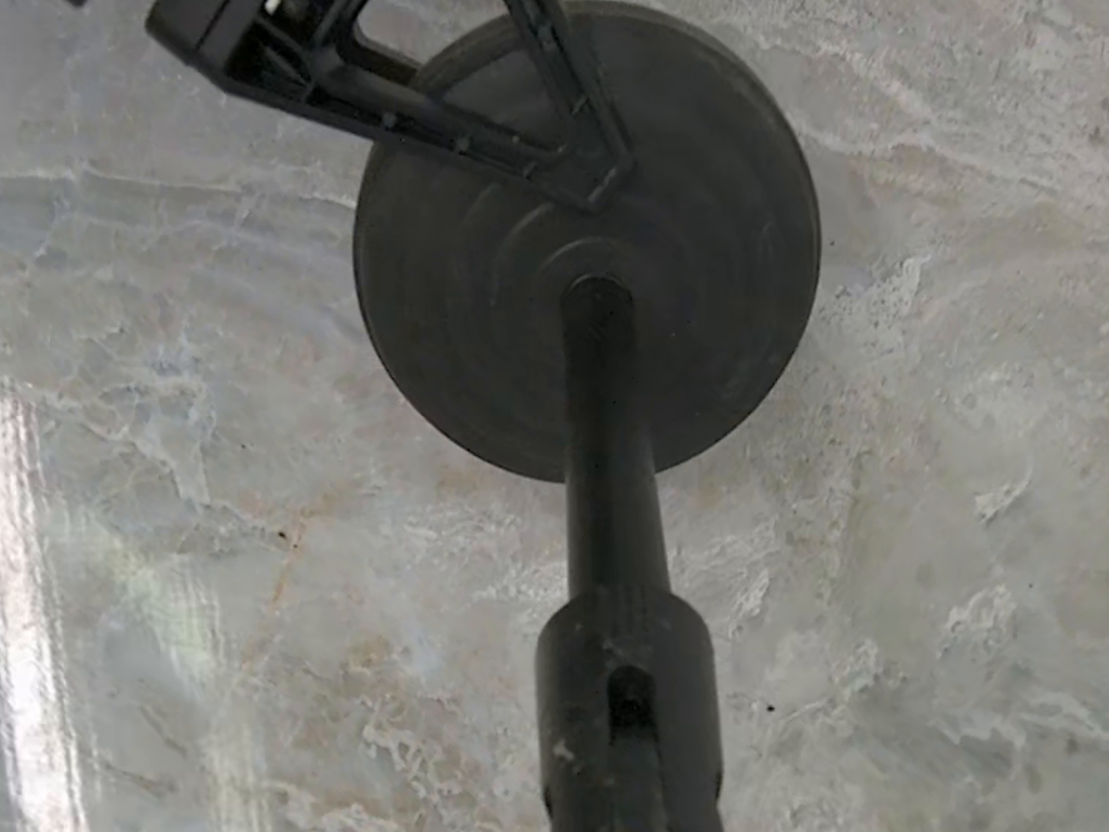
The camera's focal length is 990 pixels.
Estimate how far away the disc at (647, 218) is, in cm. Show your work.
Physical size ≈ 10.6 cm
Opposite edges: (408, 398), (783, 118)
Size in the image = √((783 − 408)² + (398 − 118)²) = 468 px
Depth = focal length × physical size ÷ size in the image = 990 × 10.6 ÷ 468 = 22.4 cm
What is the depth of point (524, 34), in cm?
19.6
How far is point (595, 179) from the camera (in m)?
0.215
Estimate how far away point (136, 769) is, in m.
0.280
